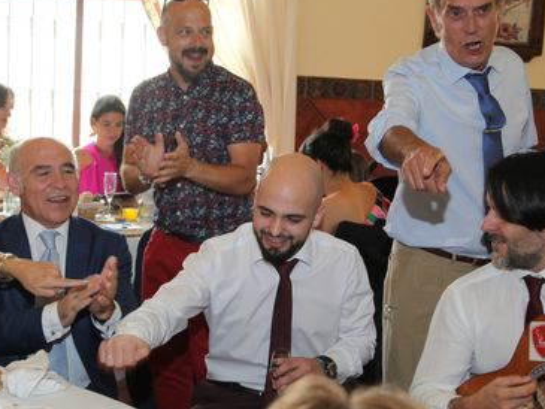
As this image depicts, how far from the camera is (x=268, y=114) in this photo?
21.5ft

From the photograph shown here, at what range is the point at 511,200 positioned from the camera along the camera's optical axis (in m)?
2.27

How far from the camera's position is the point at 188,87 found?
3505mm

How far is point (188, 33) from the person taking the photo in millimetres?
3431

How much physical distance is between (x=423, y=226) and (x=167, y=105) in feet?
4.04

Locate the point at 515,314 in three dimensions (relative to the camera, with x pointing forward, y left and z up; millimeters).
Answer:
(2268, -613, -277)

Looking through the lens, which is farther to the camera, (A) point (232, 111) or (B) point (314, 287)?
(A) point (232, 111)

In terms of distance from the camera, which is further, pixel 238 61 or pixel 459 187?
pixel 238 61

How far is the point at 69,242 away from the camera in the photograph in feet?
8.66

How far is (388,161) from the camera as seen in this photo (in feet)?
8.32

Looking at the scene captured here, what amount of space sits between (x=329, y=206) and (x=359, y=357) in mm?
1358

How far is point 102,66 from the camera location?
677cm

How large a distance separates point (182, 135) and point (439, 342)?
5.16 feet

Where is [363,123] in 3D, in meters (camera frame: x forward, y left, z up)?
(6.77, -0.69, 0.62)

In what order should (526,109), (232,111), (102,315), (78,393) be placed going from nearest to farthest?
(78,393) < (102,315) < (526,109) < (232,111)

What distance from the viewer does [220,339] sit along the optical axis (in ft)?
8.63

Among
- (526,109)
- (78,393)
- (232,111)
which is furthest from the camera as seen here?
(232,111)

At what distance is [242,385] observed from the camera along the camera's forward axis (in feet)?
8.48

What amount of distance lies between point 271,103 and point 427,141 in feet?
12.6

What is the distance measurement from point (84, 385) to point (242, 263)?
58cm

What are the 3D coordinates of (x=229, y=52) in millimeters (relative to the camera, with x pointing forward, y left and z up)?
(6631, 327, 1139)

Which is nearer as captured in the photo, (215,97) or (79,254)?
(79,254)

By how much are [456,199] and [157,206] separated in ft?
4.05
